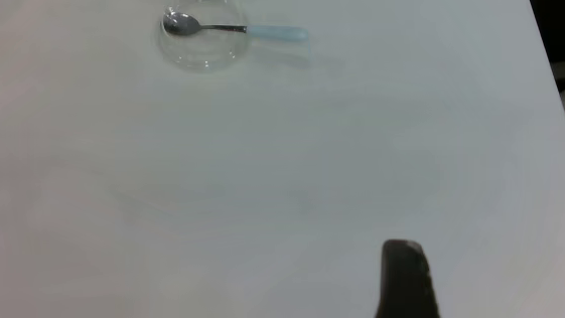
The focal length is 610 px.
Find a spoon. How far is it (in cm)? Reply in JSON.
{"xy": [177, 23], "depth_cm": 57.3}
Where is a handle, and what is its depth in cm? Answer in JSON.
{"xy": [284, 33], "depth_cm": 57.3}
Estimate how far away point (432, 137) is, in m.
0.523
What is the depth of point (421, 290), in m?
0.102
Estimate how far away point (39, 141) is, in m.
0.510
